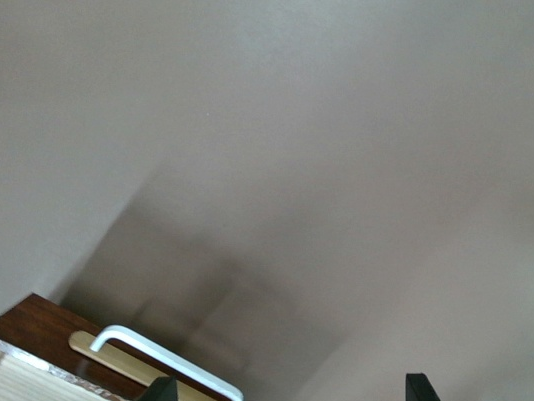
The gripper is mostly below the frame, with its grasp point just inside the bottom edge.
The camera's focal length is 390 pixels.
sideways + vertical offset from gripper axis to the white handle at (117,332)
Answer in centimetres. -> left by 18.1 centimetres / down by 5.2 centimetres
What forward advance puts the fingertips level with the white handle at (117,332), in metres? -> 0.204 metres
